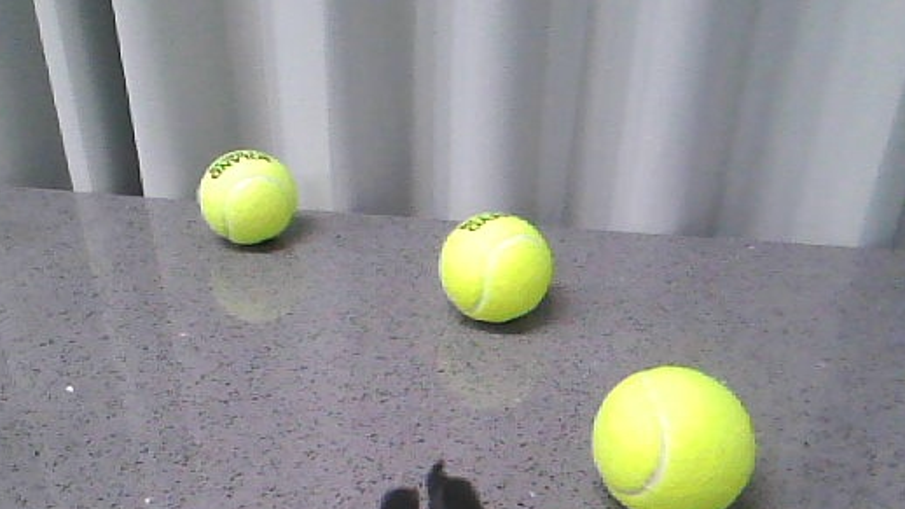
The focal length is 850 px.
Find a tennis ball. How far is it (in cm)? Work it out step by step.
Location: (673, 429)
Edges: (593, 444), (753, 444)
Size in the image = 753 − 593 = 160 px
Actual size ≈ 6.5 cm
Depth = focal length × actual size / size in the image = 850 × 6.5 / 160 = 34.5 cm
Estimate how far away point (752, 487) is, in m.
0.395
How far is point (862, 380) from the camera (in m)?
0.473
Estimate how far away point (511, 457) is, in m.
0.413
